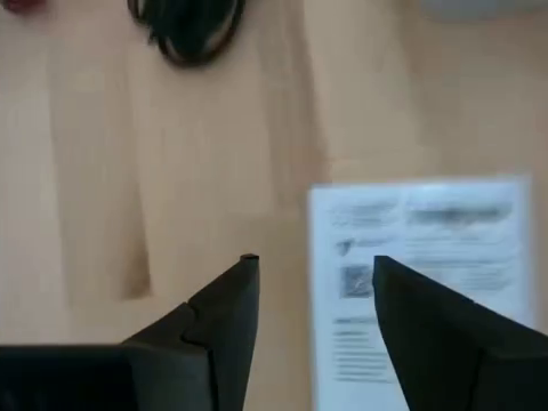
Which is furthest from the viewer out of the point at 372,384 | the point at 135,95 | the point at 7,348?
the point at 135,95

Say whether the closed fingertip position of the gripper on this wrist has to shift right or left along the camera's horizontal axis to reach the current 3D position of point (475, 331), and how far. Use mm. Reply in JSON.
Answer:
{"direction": "right", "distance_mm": 22}

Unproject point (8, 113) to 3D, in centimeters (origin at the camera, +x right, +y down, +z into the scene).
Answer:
(-14.6, -5.0, 20.3)

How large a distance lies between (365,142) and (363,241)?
45 mm

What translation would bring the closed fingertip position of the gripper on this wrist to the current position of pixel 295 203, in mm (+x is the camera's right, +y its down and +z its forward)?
(-2, -20, 60)

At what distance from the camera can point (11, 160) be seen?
200 millimetres

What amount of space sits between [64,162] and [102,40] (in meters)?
0.068

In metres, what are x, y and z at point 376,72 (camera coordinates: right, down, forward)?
(0.047, -0.062, 0.171)

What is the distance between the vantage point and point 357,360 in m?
0.158

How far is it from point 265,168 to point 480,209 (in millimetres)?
95

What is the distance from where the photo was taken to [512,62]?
161 millimetres

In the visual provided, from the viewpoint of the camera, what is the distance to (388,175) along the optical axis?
165 millimetres

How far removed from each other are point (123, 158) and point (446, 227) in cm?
15.5

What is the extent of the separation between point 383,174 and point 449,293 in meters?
0.095

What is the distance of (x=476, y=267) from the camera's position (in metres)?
0.153

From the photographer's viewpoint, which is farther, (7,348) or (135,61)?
(135,61)

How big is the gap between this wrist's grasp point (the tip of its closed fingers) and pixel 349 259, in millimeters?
58

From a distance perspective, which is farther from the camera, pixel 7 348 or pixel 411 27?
pixel 411 27

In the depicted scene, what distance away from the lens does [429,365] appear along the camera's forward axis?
7.1 centimetres

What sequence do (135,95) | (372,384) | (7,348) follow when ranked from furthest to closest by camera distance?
1. (135,95)
2. (372,384)
3. (7,348)

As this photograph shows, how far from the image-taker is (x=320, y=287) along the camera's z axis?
0.164 meters

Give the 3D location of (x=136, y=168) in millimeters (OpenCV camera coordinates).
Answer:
(-68, -18, 182)

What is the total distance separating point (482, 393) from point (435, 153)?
12.5cm

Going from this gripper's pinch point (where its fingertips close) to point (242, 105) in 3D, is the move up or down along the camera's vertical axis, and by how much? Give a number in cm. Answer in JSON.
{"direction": "up", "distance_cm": 6.6}

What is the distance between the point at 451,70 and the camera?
165mm

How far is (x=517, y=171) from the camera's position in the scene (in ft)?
0.514
